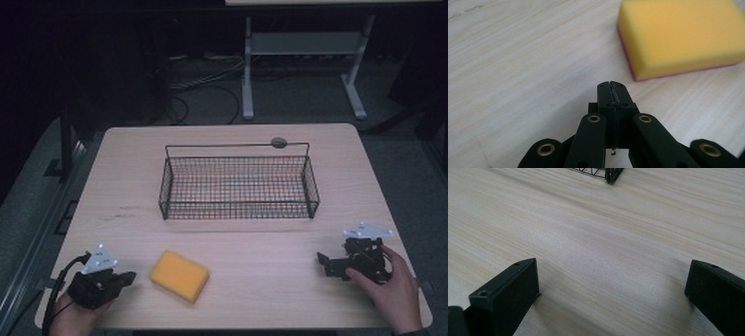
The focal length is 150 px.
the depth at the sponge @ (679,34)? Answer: 12.8 centimetres
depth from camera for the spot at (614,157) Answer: 10.0 centimetres
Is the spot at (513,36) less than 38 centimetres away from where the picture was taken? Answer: yep
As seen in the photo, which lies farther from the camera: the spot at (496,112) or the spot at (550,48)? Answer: the spot at (550,48)
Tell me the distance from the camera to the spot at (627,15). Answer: 13.3 centimetres
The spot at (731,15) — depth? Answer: 13.9 centimetres
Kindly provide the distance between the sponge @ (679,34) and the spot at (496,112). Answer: 16.6 centimetres
